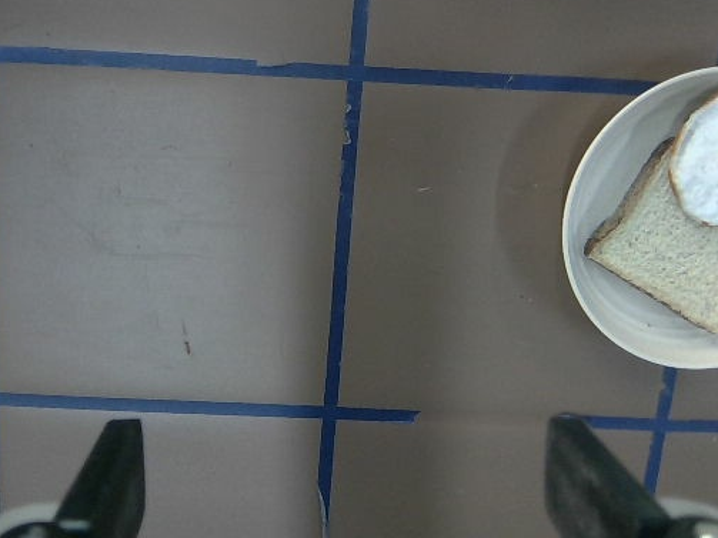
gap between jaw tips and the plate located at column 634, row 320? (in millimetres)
372 mm.
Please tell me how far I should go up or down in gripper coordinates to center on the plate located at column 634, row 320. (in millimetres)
60 mm down.
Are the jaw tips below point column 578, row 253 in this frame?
Yes.
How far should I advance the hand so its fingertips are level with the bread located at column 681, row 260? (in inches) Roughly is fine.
11 in.
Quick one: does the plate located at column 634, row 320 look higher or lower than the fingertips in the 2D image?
Higher.
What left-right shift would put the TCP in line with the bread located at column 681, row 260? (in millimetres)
245 mm right.
